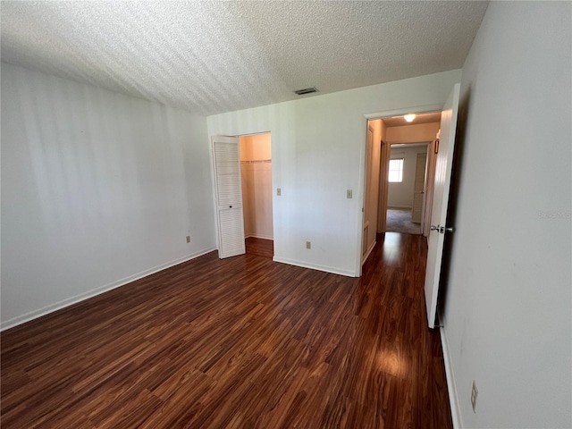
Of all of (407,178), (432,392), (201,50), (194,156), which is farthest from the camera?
(407,178)

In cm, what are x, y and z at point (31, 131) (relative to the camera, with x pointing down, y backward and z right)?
(-79, -220, -244)

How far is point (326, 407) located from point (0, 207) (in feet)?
10.3

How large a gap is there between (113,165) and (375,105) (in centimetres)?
323

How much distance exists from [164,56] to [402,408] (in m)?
3.10

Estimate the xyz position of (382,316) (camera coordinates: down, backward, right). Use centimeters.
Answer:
(99, -223, 94)

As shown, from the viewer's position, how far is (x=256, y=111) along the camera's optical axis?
3451 millimetres

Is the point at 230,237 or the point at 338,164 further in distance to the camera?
the point at 230,237

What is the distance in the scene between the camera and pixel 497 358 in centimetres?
87

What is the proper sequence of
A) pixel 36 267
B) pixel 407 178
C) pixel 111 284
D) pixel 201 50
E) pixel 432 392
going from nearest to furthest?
pixel 432 392
pixel 201 50
pixel 36 267
pixel 111 284
pixel 407 178

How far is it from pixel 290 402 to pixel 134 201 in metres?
2.93

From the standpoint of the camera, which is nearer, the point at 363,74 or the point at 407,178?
the point at 363,74

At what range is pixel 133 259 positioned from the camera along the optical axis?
10.1 ft

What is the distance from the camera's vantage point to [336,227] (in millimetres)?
3127

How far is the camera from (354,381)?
1.54 metres

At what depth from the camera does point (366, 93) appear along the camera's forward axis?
2695 millimetres

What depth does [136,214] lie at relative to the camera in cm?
307

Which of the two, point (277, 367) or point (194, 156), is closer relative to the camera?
point (277, 367)

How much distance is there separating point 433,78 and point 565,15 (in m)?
2.09

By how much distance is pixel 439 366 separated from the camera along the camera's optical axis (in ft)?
5.38

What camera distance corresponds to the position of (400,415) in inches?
51.8

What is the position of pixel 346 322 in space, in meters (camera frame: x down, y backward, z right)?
(1.02, -2.16, 0.57)

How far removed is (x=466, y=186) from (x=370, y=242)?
2.68 meters
